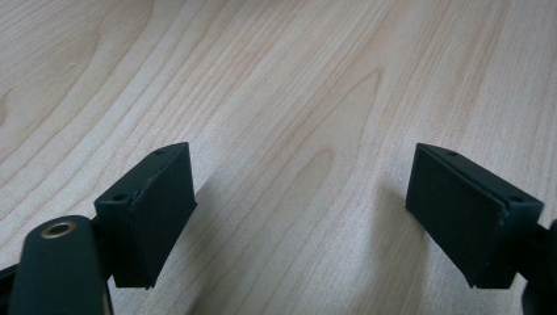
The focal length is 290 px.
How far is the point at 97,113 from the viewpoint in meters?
0.120

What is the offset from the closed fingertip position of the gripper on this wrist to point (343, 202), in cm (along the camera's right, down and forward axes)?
(1.4, 1.4, -0.8)

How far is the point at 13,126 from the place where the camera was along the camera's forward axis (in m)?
0.117

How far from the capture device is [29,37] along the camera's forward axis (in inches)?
5.48

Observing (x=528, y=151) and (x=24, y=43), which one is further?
(x=24, y=43)

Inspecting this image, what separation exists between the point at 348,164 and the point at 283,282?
0.049m

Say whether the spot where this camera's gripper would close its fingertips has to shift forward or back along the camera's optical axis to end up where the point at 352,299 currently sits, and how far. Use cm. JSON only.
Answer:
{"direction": "back", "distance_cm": 2.2}

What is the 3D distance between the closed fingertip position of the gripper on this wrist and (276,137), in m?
0.015

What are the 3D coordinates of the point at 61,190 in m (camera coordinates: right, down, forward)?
(-0.081, 0.012, 0.105)

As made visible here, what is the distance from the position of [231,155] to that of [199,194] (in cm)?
2.0

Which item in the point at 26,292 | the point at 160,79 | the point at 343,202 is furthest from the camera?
the point at 160,79

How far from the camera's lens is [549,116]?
121 millimetres

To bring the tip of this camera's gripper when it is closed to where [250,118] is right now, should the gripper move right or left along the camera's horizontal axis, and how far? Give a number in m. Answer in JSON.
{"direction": "left", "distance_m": 0.022}

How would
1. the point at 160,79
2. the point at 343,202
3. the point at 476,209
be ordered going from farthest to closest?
the point at 160,79 > the point at 343,202 > the point at 476,209

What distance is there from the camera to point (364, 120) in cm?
11.9

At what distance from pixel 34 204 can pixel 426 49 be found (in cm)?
17.9

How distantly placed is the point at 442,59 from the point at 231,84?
3.94 inches

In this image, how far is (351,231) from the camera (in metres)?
0.099

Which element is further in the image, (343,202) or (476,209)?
(343,202)

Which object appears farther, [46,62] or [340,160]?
[46,62]

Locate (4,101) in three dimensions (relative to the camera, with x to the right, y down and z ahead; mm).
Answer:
(-118, -24, 122)

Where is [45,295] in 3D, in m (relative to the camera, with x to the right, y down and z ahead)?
(-0.034, 0.020, 0.041)

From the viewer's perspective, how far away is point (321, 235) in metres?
0.099

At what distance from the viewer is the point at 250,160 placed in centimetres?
11.1

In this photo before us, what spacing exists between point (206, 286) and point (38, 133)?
0.094 meters

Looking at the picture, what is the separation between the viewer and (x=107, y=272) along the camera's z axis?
0.198 ft

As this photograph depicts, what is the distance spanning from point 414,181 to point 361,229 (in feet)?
0.080
